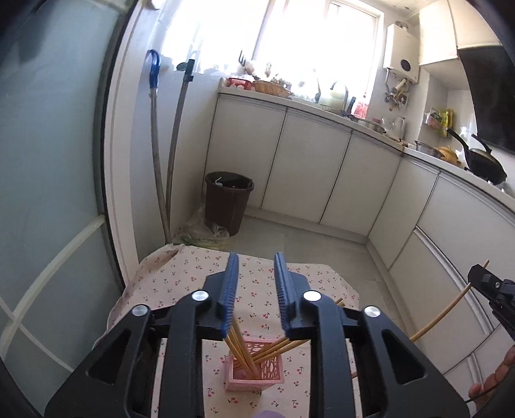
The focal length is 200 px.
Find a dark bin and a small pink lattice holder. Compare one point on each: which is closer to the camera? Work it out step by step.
Dark bin: pixel (226, 201), depth ≈ 96.2 cm
Small pink lattice holder: pixel (270, 369), depth ≈ 23.5 cm
Compare the depths: 23.5 < 96.2
Closer: small pink lattice holder
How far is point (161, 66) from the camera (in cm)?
41.9
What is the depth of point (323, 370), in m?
0.04
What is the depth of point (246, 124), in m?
1.05
